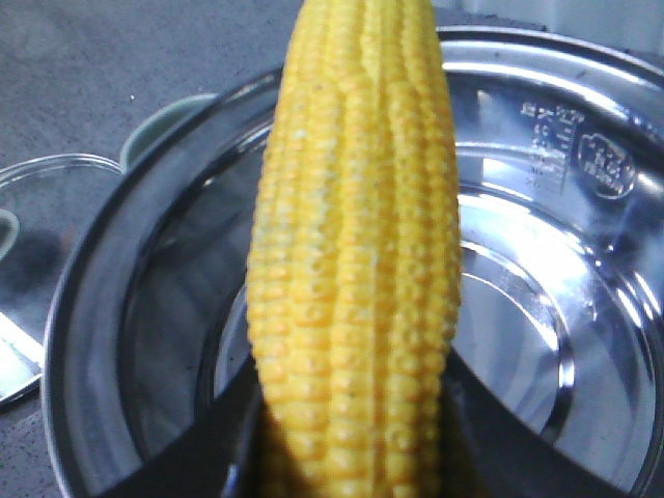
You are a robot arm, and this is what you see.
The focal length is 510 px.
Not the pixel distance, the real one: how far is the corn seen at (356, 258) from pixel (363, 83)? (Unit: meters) 0.036
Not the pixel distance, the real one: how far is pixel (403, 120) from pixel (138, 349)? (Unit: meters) 0.133
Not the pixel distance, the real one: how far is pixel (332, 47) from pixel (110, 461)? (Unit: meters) 0.125
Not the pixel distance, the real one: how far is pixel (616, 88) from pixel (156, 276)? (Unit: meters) 0.194
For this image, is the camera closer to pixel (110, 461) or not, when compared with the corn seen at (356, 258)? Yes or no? No.
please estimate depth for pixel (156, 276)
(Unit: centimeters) 19.9
